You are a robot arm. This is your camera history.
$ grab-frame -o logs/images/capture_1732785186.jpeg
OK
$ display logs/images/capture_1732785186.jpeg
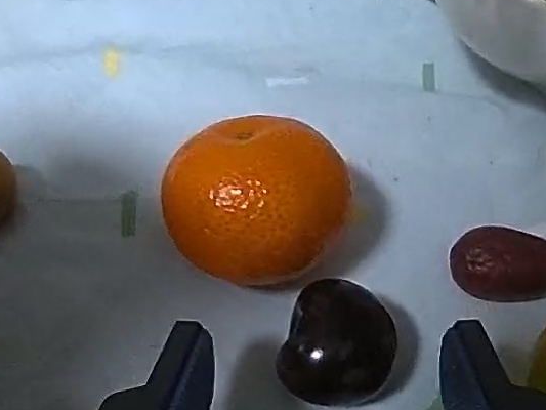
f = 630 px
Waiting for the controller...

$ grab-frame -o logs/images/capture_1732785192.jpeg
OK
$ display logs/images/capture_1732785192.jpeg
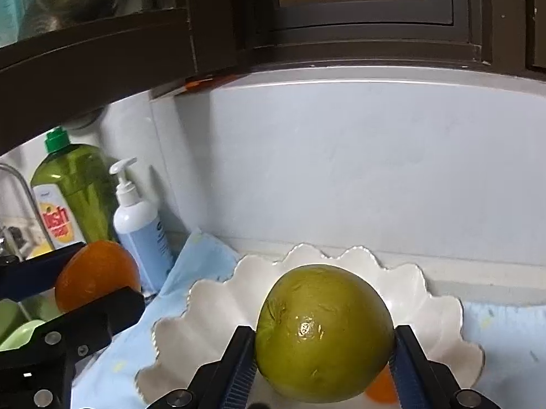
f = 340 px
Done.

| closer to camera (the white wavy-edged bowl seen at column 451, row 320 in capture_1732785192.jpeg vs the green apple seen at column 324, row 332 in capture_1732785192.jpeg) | The green apple. |
